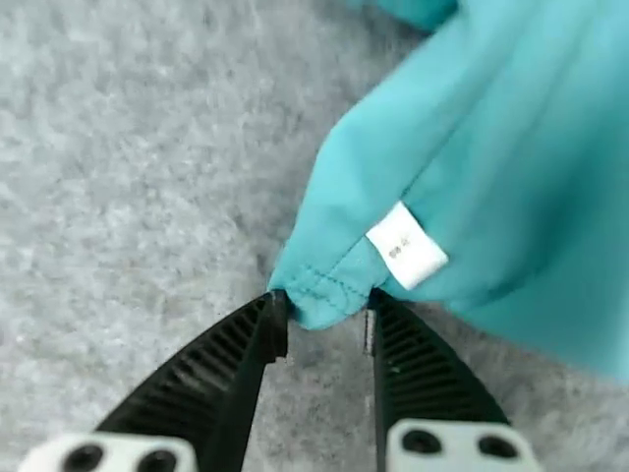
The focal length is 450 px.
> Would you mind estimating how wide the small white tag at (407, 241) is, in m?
Around 0.011 metres, I'd say.
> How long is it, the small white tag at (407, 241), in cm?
Estimated 1.7 centimetres.
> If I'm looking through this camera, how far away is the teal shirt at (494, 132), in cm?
9.1 centimetres or so.
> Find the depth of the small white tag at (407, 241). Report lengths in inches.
4.0 inches or so.
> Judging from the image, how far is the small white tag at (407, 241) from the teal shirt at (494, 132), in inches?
About 1.1 inches apart.
